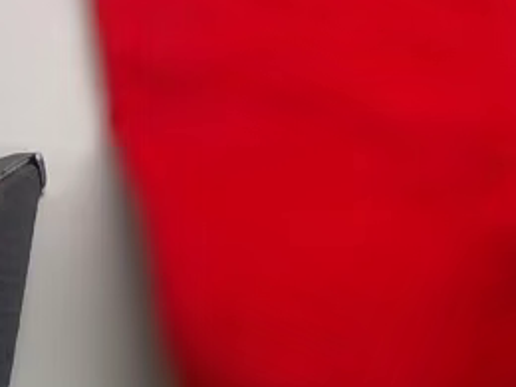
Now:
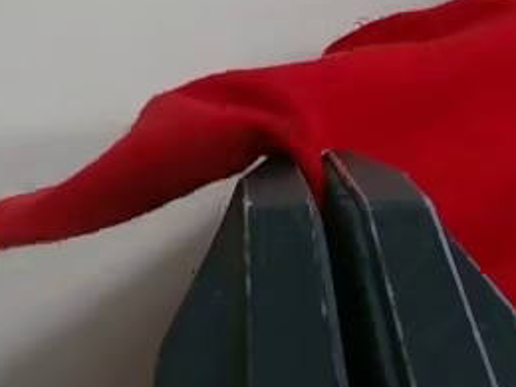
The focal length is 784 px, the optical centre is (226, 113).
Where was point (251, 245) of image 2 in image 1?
on the gripper
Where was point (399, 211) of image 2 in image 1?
on the gripper
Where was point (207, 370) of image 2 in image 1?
on the gripper
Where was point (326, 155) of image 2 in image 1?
on the gripper
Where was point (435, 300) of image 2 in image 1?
on the gripper
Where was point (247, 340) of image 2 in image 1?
on the gripper
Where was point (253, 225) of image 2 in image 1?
on the gripper
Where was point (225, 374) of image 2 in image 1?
on the gripper
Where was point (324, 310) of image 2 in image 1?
on the gripper
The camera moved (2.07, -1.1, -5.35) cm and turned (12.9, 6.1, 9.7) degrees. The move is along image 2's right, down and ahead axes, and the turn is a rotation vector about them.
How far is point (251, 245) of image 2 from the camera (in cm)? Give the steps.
In image 1: it moves with the camera, so can't triangulate
Depth ≈ 6.7 cm
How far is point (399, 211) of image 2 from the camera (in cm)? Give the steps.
In image 1: it moves with the camera, so can't triangulate
Depth ≈ 7.1 cm
